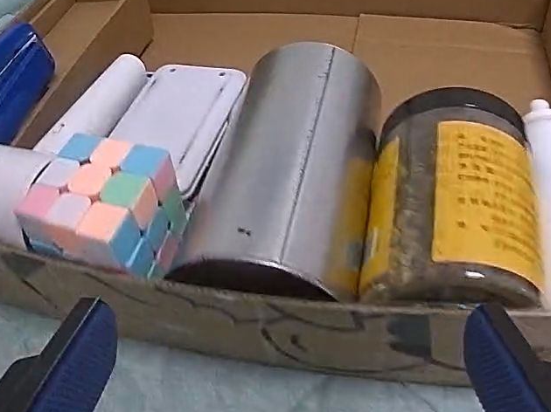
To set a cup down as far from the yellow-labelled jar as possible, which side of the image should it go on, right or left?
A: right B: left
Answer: B
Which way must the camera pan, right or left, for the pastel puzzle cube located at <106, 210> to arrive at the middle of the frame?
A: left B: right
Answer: A
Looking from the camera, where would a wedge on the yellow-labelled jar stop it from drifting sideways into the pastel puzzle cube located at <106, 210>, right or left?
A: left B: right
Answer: A
